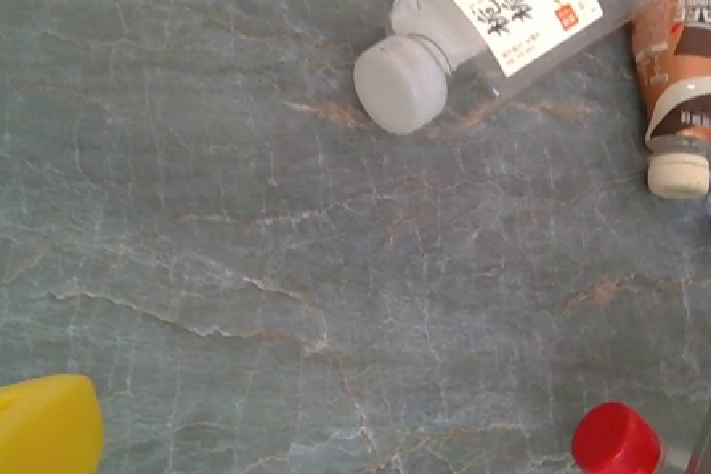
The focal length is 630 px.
### With y measured upward from the image's bottom edge, which of the red cap at (617, 449) or the cream cap at (679, 175) comes first when sorting by y ascending?
[A] the red cap [B] the cream cap
A

### Someone sees this photo reflected in a mirror. Which half, right or left, should they look at to find the red cap at (617, 449)?
[A] left [B] right
A

### Would the cream cap at (679, 175) be in the half of this photo touching the neighbouring image if the neighbour went on the right?
[A] yes [B] no
A

